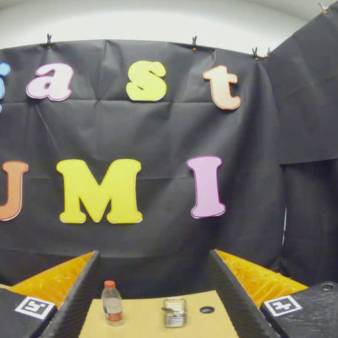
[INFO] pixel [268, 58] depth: 99 centimetres.
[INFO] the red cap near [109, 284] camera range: 53 centimetres.
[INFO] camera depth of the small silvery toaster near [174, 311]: 57 centimetres.
